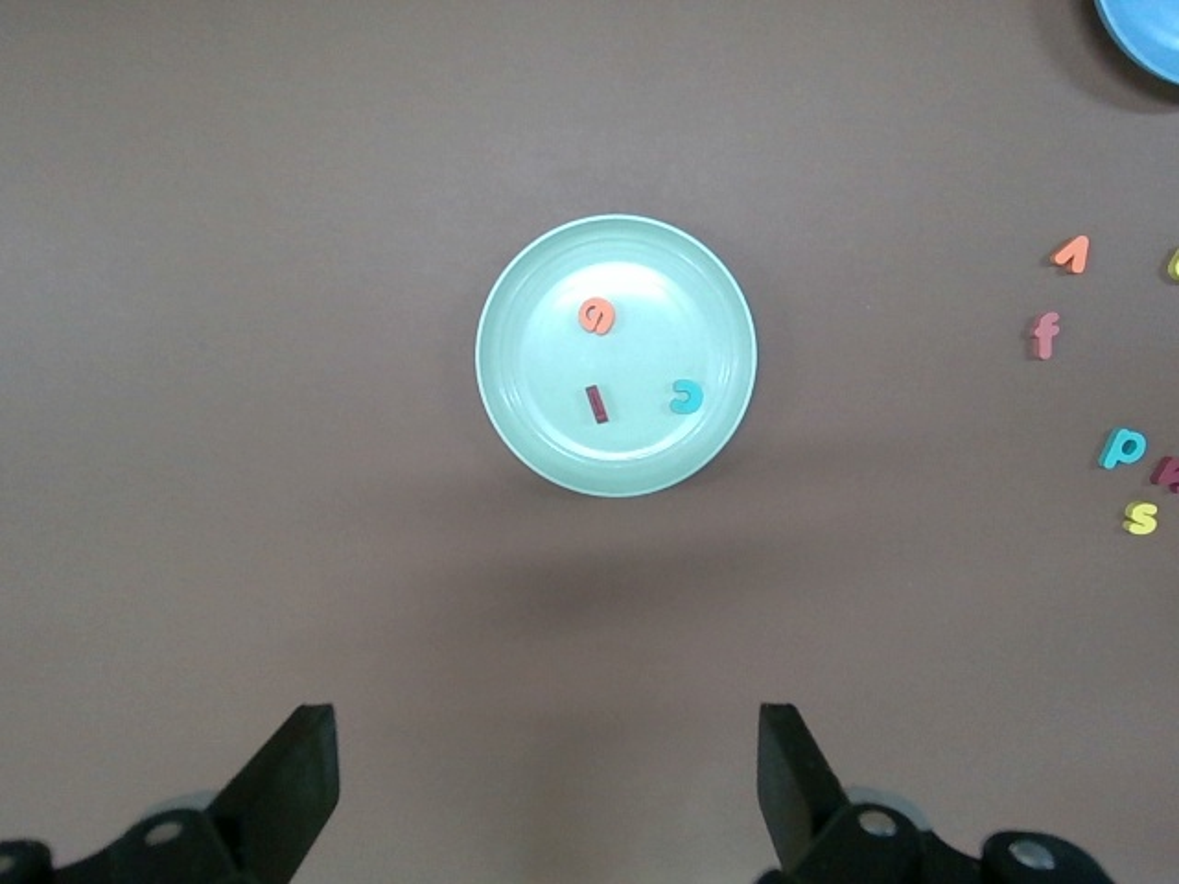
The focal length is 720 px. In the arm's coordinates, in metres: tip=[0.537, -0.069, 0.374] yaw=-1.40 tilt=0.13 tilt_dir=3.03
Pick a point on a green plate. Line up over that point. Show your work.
Green plate: at (616, 413)
Spot straight below the gripper: (599, 427)
Gap right in the picture ≈ 0.013 m
Gap up in the picture ≈ 0.010 m
Picture right, in the arm's axes = (cos(yaw), sin(yaw)) = (cos(-1.40), sin(-1.40)) = (0.170, -0.985)
Picture up, in the arm's axes = (-sin(yaw), cos(yaw)) = (0.985, 0.170)
Move = gap right × picture right + gap up × picture up = 0.013 × (0.170, -0.985) + 0.010 × (0.985, 0.170) = (0.012, -0.011) m
New position = tip + move = (0.537, -0.069) + (0.012, -0.011) = (0.549, -0.080) m
Distance to move = √(0.012² + (-0.011)²) = 0.016 m
Lined up already (within 0.02 m)? 0.016 < 0.02, so yes
